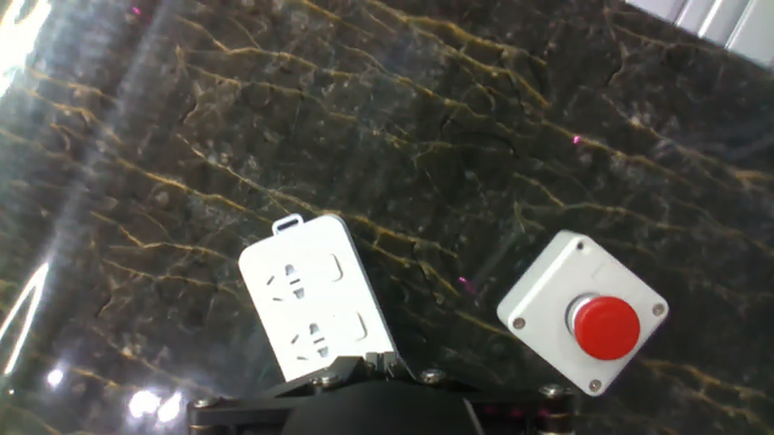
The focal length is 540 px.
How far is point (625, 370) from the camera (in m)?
0.391
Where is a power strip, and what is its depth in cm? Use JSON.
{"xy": [312, 307], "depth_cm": 35.6}
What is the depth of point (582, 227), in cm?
38.6
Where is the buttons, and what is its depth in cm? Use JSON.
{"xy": [362, 325], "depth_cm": 35.8}
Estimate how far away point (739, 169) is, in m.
0.386
